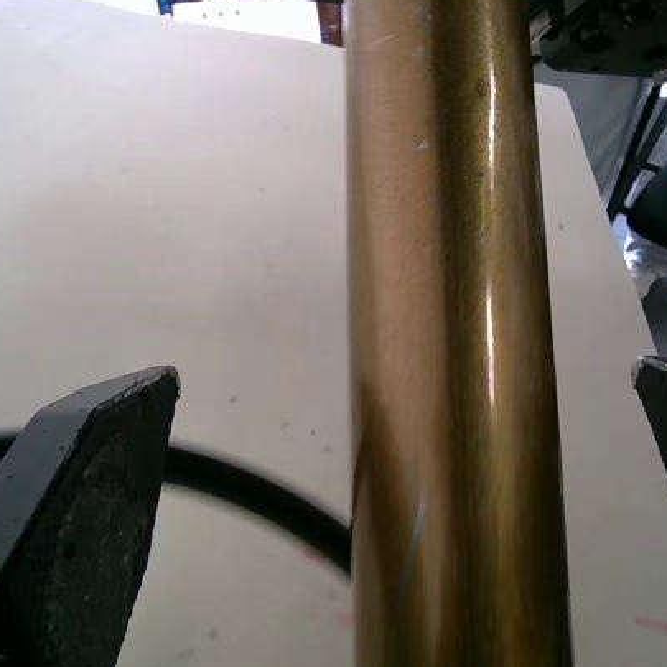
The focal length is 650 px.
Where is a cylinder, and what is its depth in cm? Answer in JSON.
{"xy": [453, 336], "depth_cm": 8.2}
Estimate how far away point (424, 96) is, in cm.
8.8
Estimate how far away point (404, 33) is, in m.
0.090
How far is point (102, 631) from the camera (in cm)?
7.2
